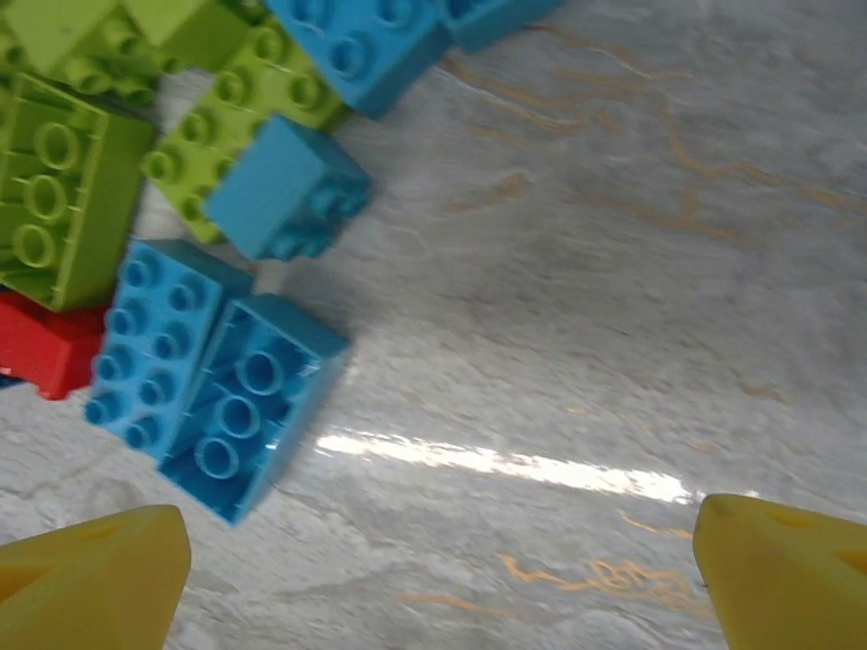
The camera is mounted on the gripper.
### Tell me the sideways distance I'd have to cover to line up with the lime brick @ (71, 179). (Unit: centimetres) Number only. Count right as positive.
-11.1

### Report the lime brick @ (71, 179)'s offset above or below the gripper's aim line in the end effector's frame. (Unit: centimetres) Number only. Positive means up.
4.4

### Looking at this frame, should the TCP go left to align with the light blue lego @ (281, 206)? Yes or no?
yes

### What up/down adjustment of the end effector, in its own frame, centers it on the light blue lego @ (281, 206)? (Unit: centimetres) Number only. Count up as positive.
4.3

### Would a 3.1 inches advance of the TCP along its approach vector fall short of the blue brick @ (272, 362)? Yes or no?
no

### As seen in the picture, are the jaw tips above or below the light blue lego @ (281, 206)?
below

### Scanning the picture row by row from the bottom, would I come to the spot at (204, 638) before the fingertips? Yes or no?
yes

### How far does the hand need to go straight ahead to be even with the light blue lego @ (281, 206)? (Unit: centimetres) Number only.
6.1

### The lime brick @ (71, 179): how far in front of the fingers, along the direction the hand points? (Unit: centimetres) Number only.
9.3

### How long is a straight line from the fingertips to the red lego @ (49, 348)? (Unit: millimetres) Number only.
133

